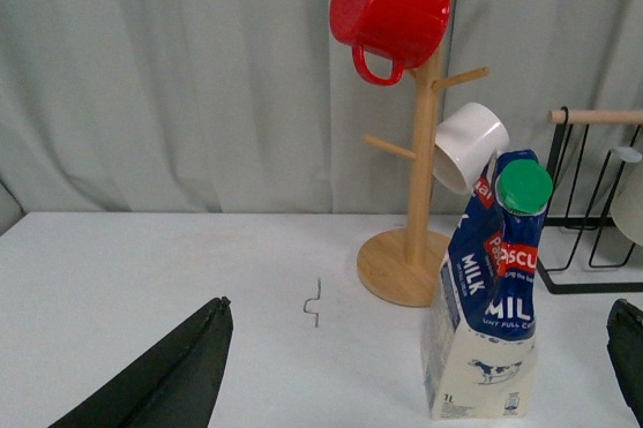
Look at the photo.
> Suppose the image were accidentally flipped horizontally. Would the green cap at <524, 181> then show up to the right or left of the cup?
left
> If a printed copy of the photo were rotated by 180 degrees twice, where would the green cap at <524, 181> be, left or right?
right
